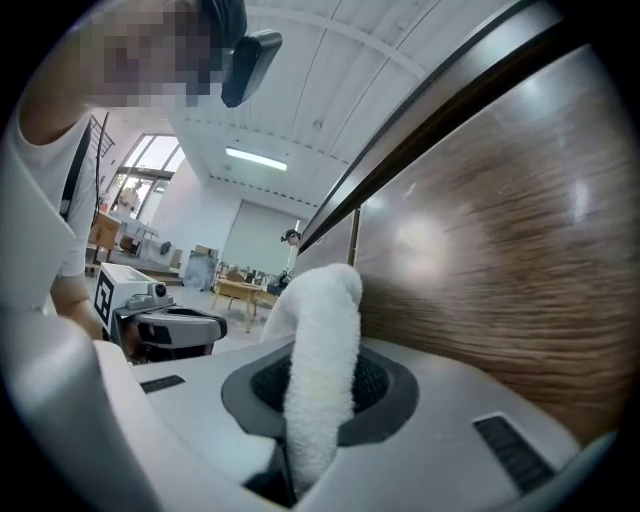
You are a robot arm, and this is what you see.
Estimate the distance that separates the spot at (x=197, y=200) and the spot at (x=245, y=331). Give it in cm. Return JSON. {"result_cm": 412.4}
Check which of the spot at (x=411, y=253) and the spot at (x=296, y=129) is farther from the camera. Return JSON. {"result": "spot at (x=296, y=129)"}
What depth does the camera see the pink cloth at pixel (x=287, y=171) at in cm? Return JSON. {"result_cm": null}
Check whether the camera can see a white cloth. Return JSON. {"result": true}
